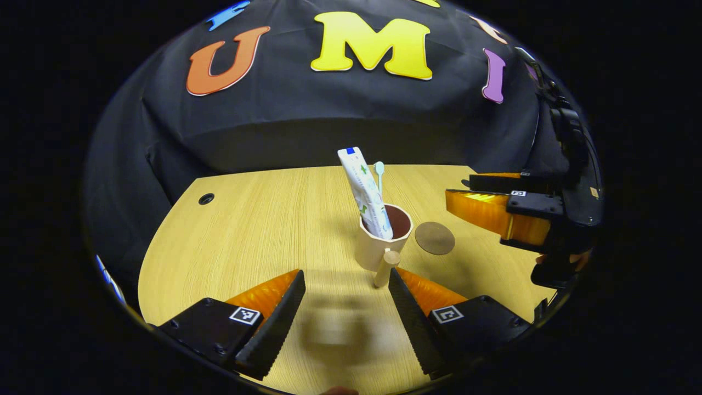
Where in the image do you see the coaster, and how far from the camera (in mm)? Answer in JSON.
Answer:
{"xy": [435, 238], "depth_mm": 318}

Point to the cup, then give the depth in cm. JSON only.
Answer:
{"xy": [378, 241], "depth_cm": 21.3}

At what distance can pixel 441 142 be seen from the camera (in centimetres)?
46.9

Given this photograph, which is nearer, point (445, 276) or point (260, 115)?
point (445, 276)

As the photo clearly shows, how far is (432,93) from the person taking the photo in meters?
0.36

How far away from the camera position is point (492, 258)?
0.870ft

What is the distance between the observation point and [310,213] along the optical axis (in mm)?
363

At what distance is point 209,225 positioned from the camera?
0.31 meters

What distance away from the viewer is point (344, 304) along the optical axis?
215mm

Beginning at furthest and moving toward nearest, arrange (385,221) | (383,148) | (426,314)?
1. (383,148)
2. (385,221)
3. (426,314)

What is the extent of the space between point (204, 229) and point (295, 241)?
9.38 inches

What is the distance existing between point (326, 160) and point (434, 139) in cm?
33.3

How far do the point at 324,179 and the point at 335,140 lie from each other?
0.12m

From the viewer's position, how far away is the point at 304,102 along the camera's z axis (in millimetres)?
345

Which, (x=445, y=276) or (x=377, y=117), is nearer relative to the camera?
(x=445, y=276)

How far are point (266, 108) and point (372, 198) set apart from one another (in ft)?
1.21

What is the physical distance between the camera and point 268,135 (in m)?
0.39

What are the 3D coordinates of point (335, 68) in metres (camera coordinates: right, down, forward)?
(-0.032, -0.353, 0.296)

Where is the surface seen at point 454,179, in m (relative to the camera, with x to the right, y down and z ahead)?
(0.337, -0.079, 0.486)
